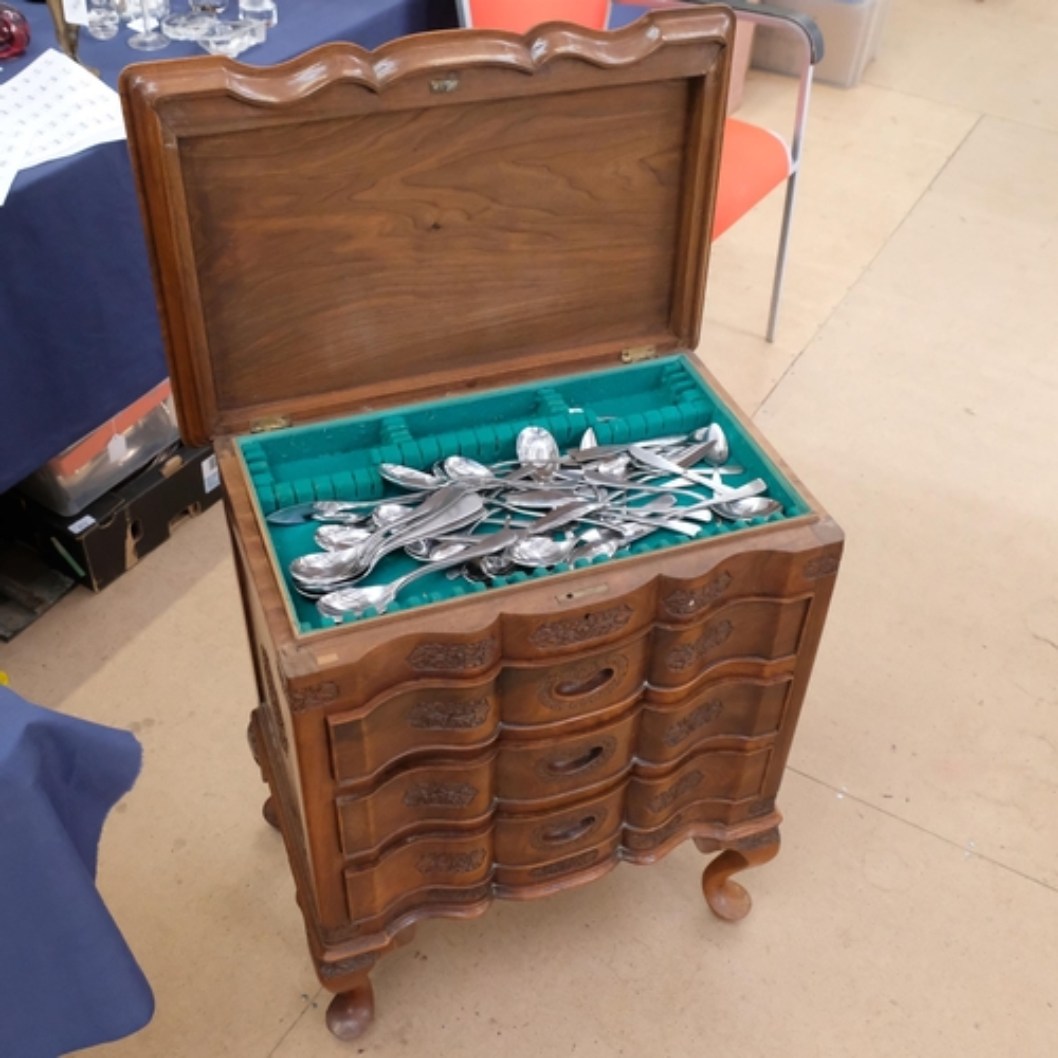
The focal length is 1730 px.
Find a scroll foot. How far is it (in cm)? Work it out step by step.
Pixel: (735, 864)
Opposite edges: (712, 910), (773, 830)
Apparent span = √((773 − 712)² + (910 − 830)²) = 101 px
Physical span ≈ 10.8 cm
Depth = focal length × physical span / apparent span = 1730 × 10.8 / 101 = 185.0 cm
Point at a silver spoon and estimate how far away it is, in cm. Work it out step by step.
Pixel: (398, 585)
Opposite edges: (320, 612), (517, 534)
Apparent span = √((517 − 320)² + (612 − 534)²) = 212 px
Physical span ≈ 17.5 cm
Depth = focal length × physical span / apparent span = 1730 × 17.5 / 212 = 142.8 cm
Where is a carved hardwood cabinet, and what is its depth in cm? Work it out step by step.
Pixel: (445, 348)
Opposite edges: (403, 43), (555, 889)
Apparent span = √((555 − 403)² + (889 − 43)²) = 860 px
Physical span ≈ 75.4 cm
Depth = focal length × physical span / apparent span = 1730 × 75.4 / 860 = 151.7 cm
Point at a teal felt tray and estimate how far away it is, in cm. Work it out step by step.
Pixel: (489, 441)
Opposite edges: (257, 491), (735, 420)
Apparent span = √((735 − 257)² + (491 − 420)²) = 483 px
Physical span ≈ 44.9 cm
Depth = focal length × physical span / apparent span = 1730 × 44.9 / 483 = 160.8 cm
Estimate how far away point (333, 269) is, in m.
1.51
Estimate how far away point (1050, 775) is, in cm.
206.5
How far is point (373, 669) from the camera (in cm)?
137.2
